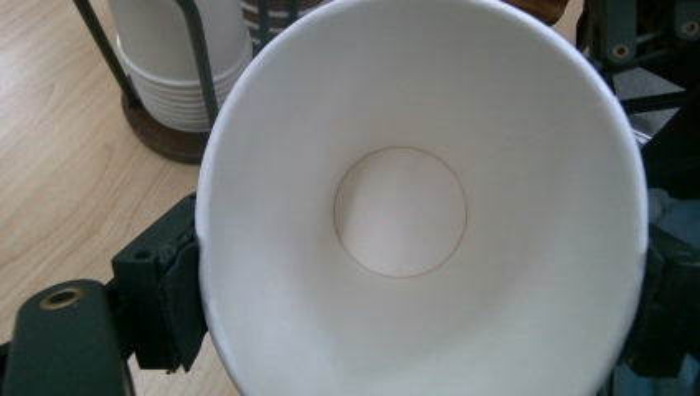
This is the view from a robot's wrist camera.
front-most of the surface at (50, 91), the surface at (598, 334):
the surface at (598, 334)
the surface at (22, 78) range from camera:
24.7 centimeters
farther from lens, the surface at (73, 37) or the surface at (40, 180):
the surface at (73, 37)
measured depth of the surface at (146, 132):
23.3 centimeters
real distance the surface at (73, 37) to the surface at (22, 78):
4.9 centimeters
